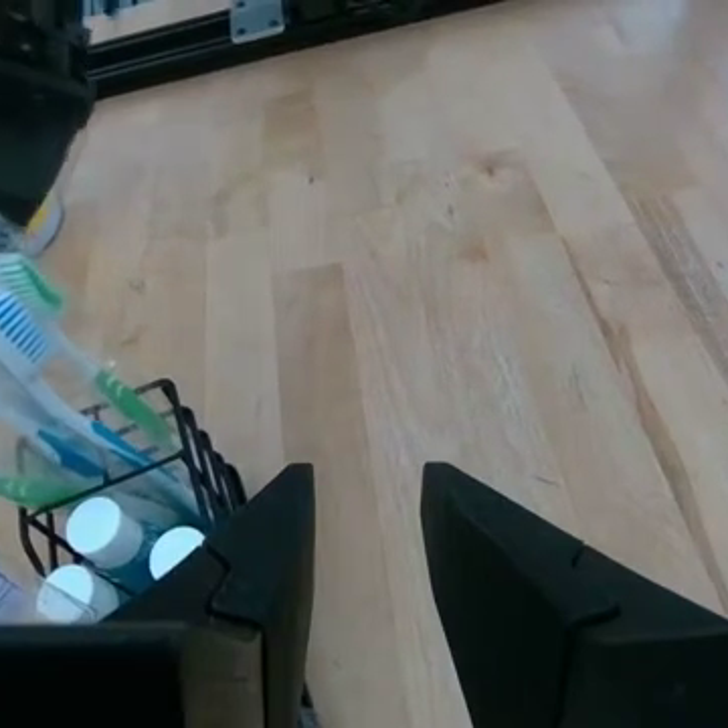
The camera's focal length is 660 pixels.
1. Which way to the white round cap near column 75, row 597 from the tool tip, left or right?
left
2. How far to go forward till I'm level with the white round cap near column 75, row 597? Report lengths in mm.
approximately 84 millimetres
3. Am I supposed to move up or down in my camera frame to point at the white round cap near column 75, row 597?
down
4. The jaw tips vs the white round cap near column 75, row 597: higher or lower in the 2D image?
higher
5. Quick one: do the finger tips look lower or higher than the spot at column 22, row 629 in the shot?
higher
